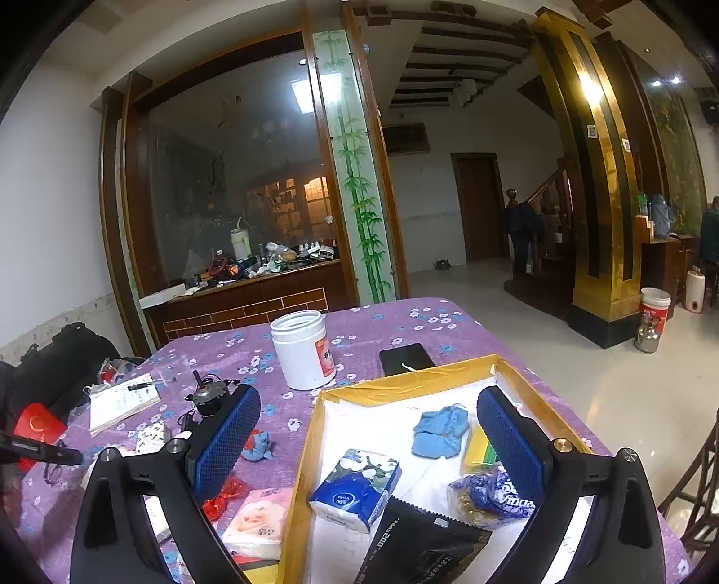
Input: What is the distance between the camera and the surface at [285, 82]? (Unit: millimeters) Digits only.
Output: 1129
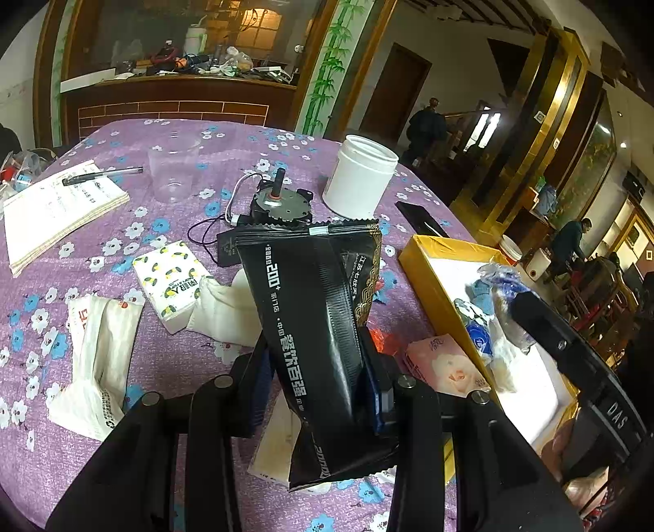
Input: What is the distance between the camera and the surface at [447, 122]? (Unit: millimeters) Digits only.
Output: 2810
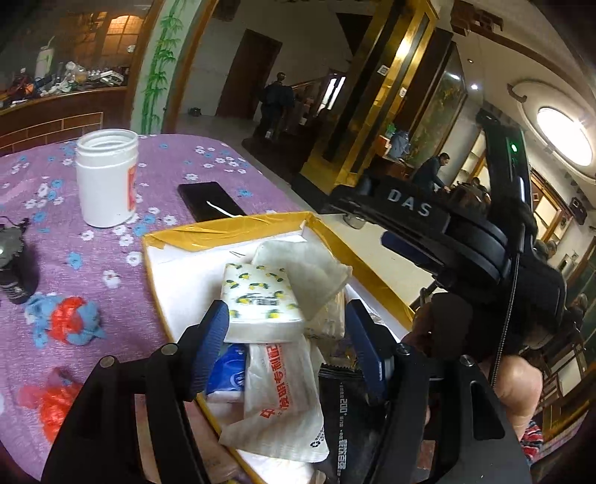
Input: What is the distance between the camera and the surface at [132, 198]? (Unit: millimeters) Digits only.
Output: 248
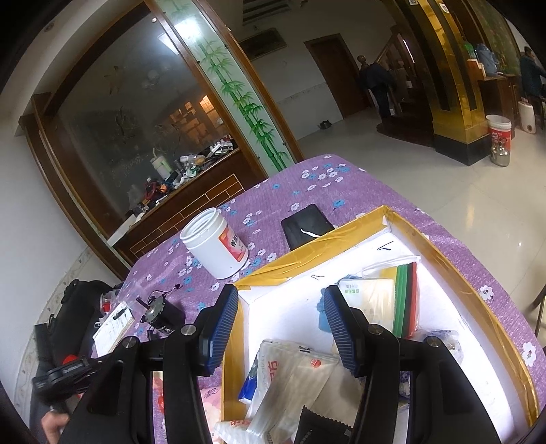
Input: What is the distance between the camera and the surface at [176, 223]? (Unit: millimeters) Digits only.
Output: 1236
